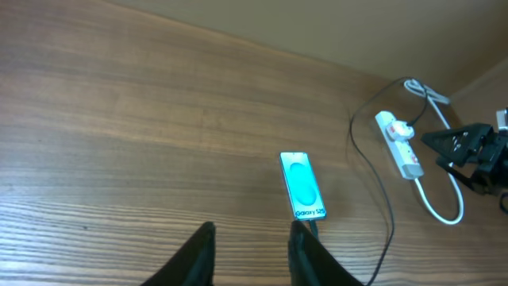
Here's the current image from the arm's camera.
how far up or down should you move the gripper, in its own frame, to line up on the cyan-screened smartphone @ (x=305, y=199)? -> down by 24.6 cm
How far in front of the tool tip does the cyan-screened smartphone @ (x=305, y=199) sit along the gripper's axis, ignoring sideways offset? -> 33.4 cm
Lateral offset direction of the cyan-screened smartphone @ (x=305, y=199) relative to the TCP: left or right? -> right
